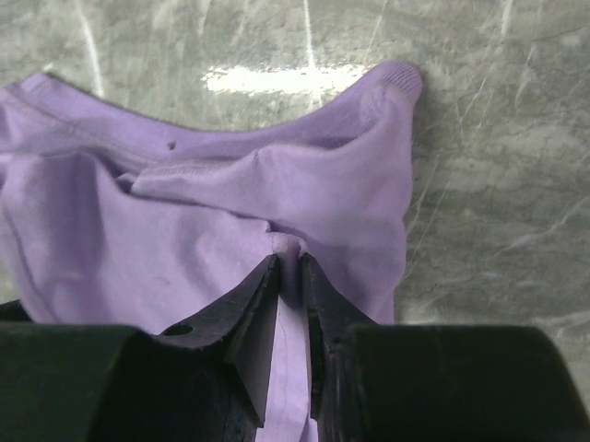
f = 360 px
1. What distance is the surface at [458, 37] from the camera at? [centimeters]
12
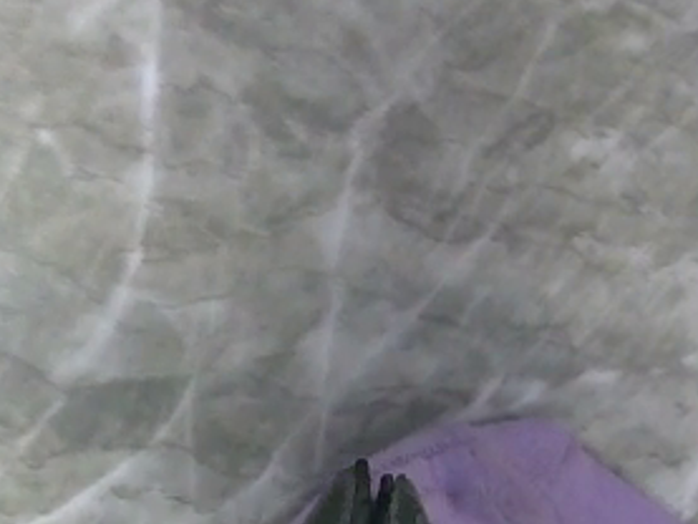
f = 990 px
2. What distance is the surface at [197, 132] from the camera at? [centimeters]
16
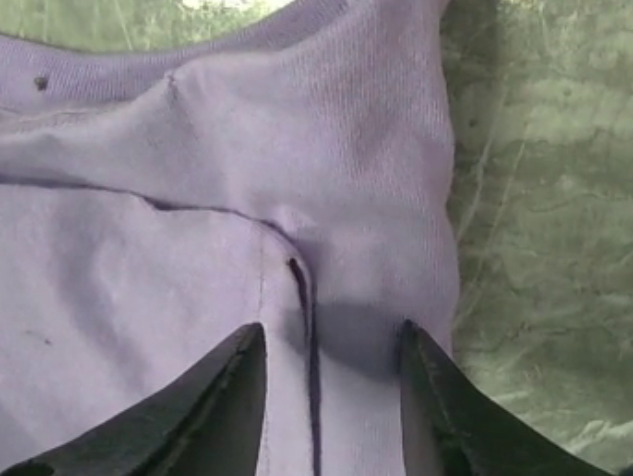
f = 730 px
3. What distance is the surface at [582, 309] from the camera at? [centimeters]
15
